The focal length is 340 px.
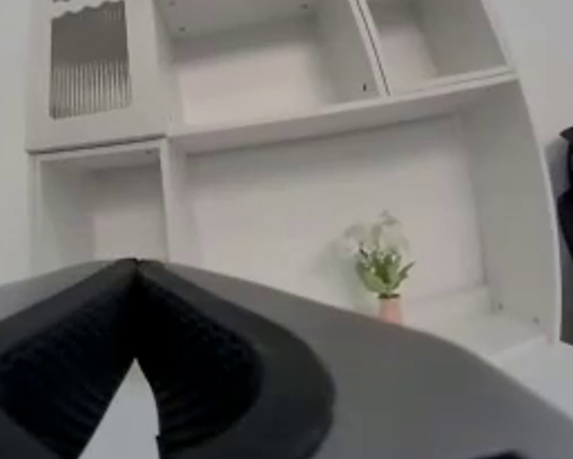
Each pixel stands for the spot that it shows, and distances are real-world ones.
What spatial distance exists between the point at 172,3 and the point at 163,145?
0.34m

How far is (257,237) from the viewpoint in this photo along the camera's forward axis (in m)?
0.85

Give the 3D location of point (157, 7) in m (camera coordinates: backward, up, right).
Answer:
(-0.567, 0.458, -0.245)

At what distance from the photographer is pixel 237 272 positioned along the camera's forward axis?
2.776 feet

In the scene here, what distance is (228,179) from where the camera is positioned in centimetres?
82.8

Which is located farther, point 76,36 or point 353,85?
point 353,85

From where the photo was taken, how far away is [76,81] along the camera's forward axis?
0.52 m

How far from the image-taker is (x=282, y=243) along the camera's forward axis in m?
0.85

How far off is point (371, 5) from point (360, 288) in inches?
27.79

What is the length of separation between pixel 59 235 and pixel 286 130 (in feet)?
1.73

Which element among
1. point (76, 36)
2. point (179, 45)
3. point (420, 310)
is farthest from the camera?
point (420, 310)

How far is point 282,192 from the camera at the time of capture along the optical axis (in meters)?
0.84

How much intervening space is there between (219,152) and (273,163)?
0.438 feet

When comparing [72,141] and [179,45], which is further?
[179,45]

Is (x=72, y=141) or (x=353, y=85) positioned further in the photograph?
(x=353, y=85)

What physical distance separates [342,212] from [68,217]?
63.5 cm

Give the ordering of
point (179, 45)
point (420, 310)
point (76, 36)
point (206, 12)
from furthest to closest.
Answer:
1. point (420, 310)
2. point (179, 45)
3. point (206, 12)
4. point (76, 36)

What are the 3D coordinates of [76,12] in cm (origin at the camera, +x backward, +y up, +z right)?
(-50.3, 44.0, -41.4)

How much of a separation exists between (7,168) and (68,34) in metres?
0.49

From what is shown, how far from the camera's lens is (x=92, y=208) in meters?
0.78

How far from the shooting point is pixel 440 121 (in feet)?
2.86

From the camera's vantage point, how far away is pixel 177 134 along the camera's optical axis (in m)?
0.56

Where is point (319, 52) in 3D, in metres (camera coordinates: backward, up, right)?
(-0.816, 0.433, 0.110)
